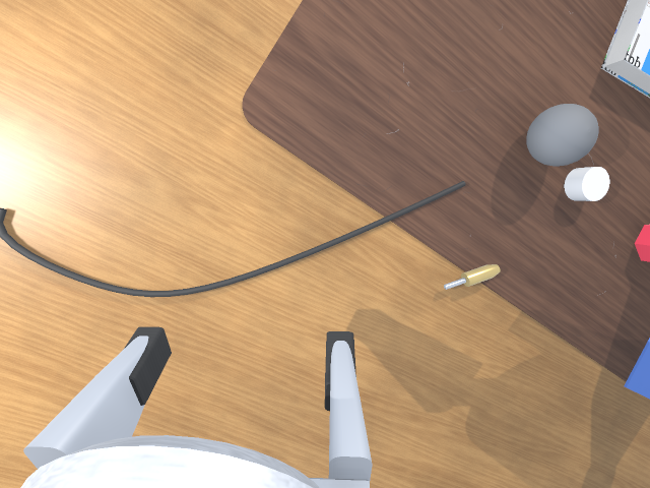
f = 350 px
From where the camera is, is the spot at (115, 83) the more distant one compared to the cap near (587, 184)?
No.
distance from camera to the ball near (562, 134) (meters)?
0.232m.
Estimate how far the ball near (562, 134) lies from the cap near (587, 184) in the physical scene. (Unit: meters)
0.063m.
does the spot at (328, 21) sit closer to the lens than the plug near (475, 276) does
Yes.
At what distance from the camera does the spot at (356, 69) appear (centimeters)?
23.3cm.
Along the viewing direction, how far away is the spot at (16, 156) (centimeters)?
19.9cm.
